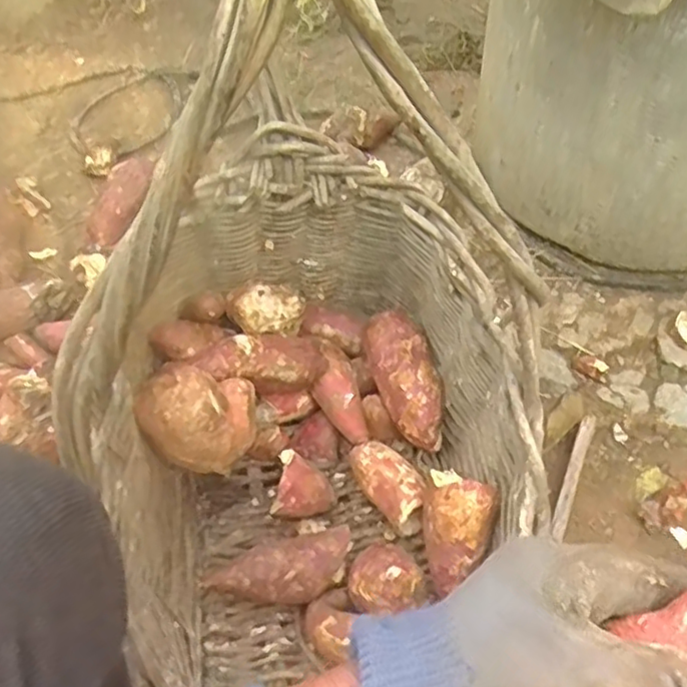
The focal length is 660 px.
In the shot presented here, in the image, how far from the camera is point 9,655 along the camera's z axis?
24.9 cm

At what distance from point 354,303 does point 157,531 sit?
34.1cm

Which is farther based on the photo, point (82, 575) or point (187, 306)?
point (187, 306)

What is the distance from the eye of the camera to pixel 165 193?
32.8 centimetres

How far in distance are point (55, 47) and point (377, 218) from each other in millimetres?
959

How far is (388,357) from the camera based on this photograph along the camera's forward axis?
2.220 feet

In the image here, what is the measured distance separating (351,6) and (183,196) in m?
0.121

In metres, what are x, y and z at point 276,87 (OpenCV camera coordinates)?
(-0.056, -0.216, 0.556)

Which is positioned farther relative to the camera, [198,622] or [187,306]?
[187,306]

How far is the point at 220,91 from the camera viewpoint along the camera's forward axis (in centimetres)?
30.3

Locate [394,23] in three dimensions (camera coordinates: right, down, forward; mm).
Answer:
(93, -592, 1219)

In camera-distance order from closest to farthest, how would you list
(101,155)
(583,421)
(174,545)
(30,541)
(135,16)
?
(30,541), (174,545), (583,421), (101,155), (135,16)

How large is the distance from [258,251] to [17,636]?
483 millimetres

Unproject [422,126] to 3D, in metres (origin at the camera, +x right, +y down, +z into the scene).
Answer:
(0.038, -0.105, 0.321)

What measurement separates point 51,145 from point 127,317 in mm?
876

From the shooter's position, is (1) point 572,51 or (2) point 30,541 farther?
(1) point 572,51

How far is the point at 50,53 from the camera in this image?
1238mm

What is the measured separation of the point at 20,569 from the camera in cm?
25.6

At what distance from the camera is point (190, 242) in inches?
24.70

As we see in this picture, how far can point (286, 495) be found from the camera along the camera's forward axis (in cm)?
64.0

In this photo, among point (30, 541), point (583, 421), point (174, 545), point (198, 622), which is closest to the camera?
point (30, 541)

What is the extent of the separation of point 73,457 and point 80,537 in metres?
0.183

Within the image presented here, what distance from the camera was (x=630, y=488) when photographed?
71.0 cm
